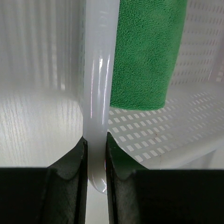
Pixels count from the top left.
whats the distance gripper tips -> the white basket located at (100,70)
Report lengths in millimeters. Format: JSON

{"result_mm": 68}

